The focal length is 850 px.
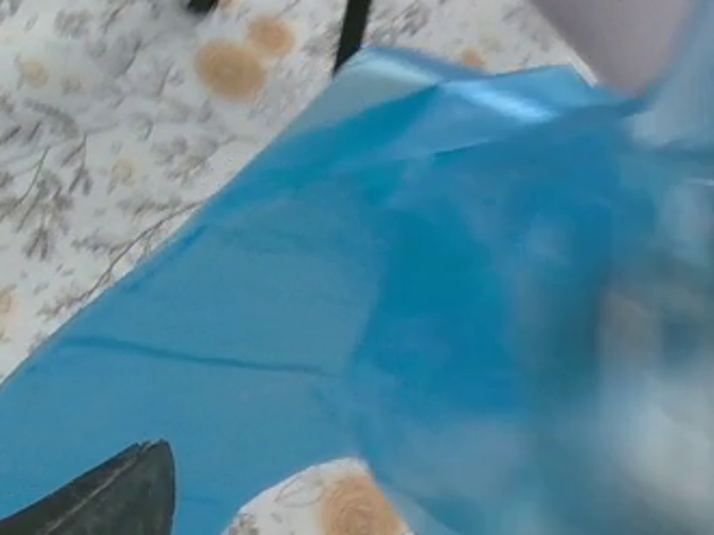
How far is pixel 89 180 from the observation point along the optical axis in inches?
17.15

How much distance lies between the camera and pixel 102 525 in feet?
0.35

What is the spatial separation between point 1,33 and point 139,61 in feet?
0.23

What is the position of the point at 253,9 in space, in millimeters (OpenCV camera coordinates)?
(-62, -153, 528)

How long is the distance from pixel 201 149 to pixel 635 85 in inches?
14.19

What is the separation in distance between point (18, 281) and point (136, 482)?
0.30m

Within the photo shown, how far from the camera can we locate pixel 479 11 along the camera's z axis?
61.6 centimetres

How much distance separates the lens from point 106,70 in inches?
18.46

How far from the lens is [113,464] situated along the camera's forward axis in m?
0.13

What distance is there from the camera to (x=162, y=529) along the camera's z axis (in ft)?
0.44

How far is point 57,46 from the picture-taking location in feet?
1.52

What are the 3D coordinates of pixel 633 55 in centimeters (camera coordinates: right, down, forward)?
(20.9, -15.9, 65.3)

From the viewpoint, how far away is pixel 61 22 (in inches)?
18.52

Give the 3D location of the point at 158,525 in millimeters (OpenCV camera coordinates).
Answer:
(-32, 41, 132)

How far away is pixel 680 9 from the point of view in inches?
24.30
